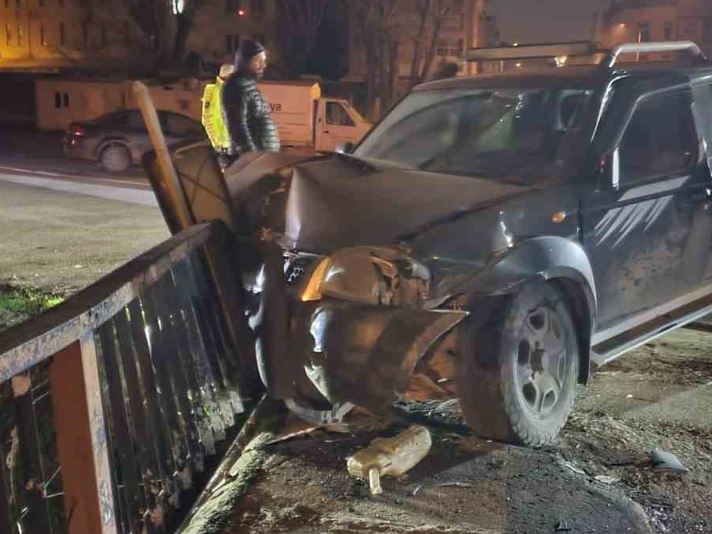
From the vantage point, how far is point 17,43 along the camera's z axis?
65323 mm

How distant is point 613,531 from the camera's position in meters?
3.63

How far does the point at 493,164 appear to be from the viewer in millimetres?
5137

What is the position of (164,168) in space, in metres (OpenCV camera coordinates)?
(-0.94, -0.48, 4.74)

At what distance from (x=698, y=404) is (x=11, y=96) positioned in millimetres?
40673

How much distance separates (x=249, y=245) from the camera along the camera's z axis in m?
4.60

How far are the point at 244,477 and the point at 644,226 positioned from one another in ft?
8.25

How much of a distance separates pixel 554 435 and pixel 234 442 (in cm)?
152

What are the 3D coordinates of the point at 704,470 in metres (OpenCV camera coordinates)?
(1.69, 0.99, 4.55)

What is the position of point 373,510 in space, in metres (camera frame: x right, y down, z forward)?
(0.07, 0.97, 3.78)

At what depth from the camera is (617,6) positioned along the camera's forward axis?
249ft

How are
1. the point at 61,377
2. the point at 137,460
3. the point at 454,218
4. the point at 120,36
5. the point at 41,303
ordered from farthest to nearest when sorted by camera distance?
the point at 120,36 → the point at 41,303 → the point at 454,218 → the point at 137,460 → the point at 61,377

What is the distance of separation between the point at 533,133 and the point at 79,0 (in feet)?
197

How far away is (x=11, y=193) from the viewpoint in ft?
49.0

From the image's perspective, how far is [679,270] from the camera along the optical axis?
17.8ft

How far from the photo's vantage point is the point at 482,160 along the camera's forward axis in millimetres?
5219

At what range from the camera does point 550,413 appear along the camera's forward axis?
4.54 m

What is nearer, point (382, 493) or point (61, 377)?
point (61, 377)

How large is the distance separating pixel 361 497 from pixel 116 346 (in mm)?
1239

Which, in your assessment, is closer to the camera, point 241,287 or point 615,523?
point 615,523

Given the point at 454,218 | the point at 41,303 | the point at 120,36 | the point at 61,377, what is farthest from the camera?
the point at 120,36

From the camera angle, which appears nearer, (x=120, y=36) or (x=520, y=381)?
(x=520, y=381)

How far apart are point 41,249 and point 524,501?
741 centimetres
